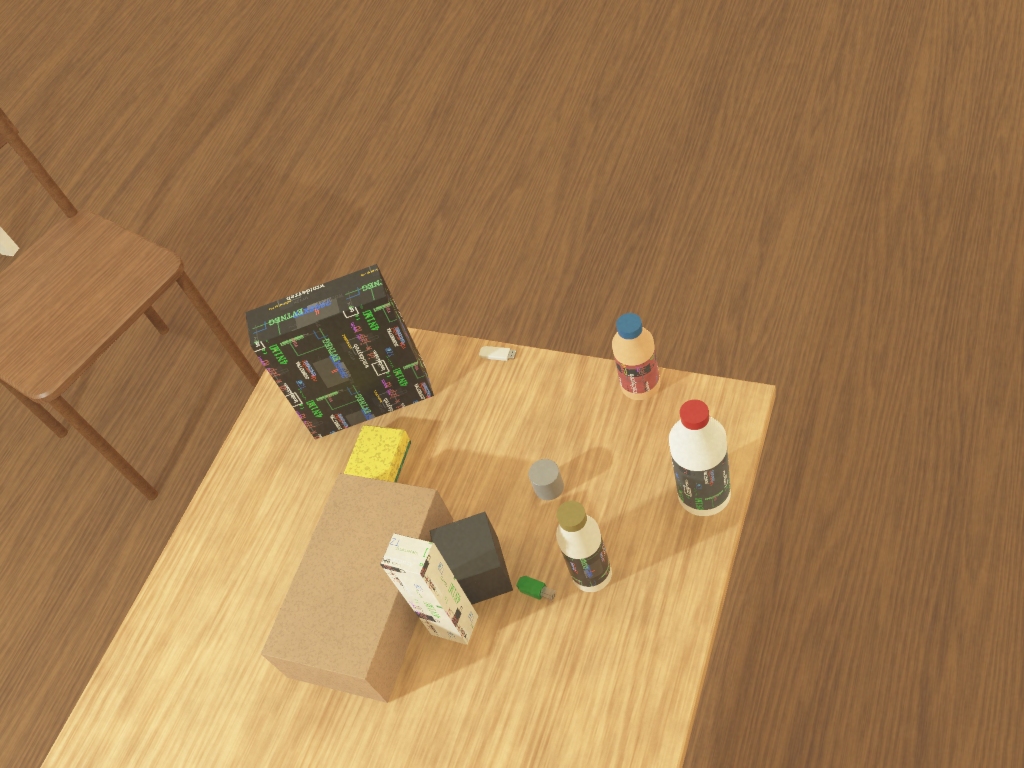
Question: Which one's further back, the box at (474, 557) or point (124, 171)?
Answer: Point (124, 171).

Question: For this image, is the camera closer to point (147, 188) or not, when compared with point (710, 466)?
Answer: No.

Question: I'm trying to tell which is farther from the camera, point (253, 549) or point (273, 215).
Answer: Point (273, 215).

Question: Estimate, in the real 3D scene, the distance from the plug at (535, 588) to the bottle at (635, 358).
Answer: Approx. 0.3 m.

Question: how far is it point (710, 466) to point (253, 549)
Answer: Approx. 0.6 m.

